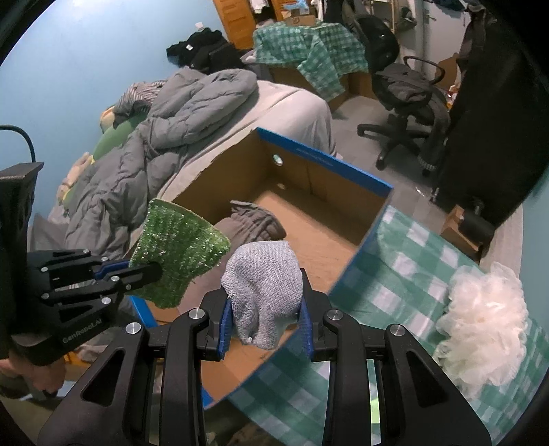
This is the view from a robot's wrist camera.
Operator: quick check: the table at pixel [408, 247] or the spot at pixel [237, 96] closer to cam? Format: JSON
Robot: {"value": "table at pixel [408, 247]"}
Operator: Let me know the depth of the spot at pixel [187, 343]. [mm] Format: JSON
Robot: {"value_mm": 61}
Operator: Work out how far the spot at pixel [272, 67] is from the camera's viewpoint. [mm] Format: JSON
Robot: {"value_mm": 1434}
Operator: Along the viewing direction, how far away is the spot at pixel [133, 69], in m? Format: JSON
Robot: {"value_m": 1.22}
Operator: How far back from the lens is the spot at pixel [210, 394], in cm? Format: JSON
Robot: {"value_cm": 16}
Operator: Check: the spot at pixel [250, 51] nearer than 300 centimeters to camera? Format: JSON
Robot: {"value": true}
